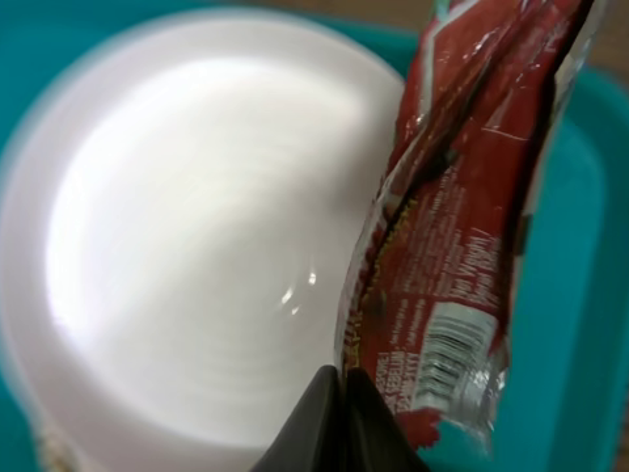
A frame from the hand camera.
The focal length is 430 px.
depth of the spot at pixel (138, 169)
Measure in m.
Answer: 0.181 metres.
What's the distance from my viewpoint to the spot at pixel (123, 296) (m)?
Answer: 0.183 metres.
does the camera sit more than 0.3 metres from the spot at pixel (16, 272)
Answer: No.
So how far away from us is the spot at pixel (299, 362) in this picture (m)?
Answer: 0.174 metres.
